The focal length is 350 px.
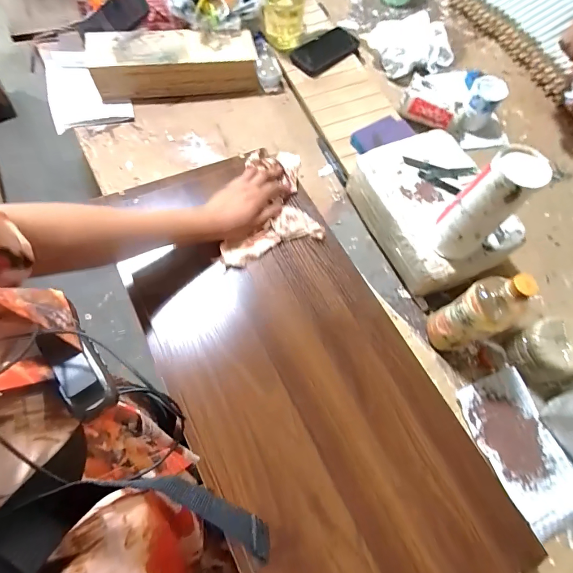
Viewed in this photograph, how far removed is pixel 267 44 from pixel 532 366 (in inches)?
35.90

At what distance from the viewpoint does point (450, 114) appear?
0.771 m

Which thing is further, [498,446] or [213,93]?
[213,93]

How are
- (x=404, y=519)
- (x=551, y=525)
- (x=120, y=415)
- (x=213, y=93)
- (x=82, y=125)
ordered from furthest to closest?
1. (x=213, y=93)
2. (x=82, y=125)
3. (x=551, y=525)
4. (x=404, y=519)
5. (x=120, y=415)

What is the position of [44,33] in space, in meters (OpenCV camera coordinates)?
(-0.591, -0.617, 0.854)

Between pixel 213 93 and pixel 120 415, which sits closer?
pixel 120 415

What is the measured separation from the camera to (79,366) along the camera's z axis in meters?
0.196

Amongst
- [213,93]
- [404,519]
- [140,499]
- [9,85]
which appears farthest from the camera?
[9,85]

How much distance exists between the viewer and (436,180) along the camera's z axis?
63.6cm

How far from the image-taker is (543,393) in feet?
2.071

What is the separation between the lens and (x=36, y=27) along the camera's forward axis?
843 millimetres

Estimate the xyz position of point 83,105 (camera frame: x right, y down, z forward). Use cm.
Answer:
(-45.5, -40.6, 78.4)

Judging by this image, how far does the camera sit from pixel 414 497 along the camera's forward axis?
17.57 inches

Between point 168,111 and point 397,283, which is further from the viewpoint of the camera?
point 168,111

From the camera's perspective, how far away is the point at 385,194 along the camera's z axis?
621mm

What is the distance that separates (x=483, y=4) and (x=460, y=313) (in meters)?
0.913

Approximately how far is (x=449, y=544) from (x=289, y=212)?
1.709ft

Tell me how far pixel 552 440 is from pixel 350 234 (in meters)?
0.496

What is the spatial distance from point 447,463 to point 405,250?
330 millimetres

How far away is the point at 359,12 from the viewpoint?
3.349 ft

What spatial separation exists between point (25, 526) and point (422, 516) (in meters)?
0.440

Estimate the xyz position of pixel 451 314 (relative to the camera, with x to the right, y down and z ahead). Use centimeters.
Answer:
(25.8, 4.4, 54.6)

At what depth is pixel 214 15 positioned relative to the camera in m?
0.767
